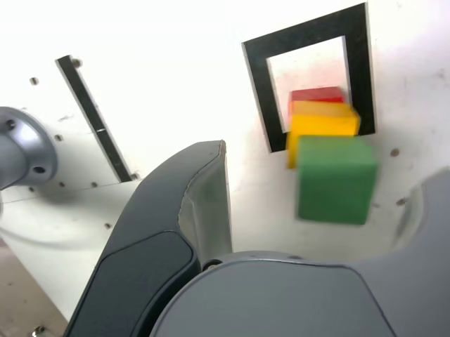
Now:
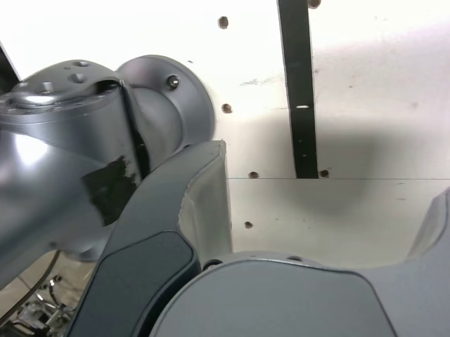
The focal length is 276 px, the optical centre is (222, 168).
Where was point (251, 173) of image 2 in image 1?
[92, 183]
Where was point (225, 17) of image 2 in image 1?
[34, 78]
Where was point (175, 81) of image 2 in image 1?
[12, 123]
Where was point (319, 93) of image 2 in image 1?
[105, 119]
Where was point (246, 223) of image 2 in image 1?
[105, 225]
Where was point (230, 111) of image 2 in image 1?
[60, 139]
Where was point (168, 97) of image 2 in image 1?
[8, 134]
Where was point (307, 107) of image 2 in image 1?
[103, 130]
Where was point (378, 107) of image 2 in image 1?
[141, 124]
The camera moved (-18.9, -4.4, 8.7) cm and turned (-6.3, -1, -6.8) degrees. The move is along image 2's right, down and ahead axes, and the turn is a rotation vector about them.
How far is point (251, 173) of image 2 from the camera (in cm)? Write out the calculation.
Same point in image 1: (92, 183)
Lens distortion: small
Without the rotation = (92, 183) rotated by (6.3, 1, 6.8) degrees = (98, 138)
Parallax in x = 98 - 251 = -153 px
Pixels from centre = 98 - 222 = -124 px
Depth = (focal length * move right - pixels from centre * move ahead) / parallax = (276 * (-18.9) - (-124) * 8.7) / (-153) = (-5216.4 - (-1078.8)) / (-153) = -4137.6 / (-153) = 27.0 cm
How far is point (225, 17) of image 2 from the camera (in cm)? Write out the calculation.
Same point in image 1: (34, 78)
Lens distortion: small
Without the rotation = (34, 78) rotated by (6.3, 1, 6.8) degrees = (46, 22)
Parallax in x = 46 - 225 = -179 px
Pixels from centre = 46 - 222 = -176 px
Depth = (focal length * move right - pixels from centre * move ahead) / parallax = (276 * (-18.9) - (-176) * 8.7) / (-179) = (-5216.4 - (-1531.2)) / (-179) = -3685.2 / (-179) = 20.6 cm
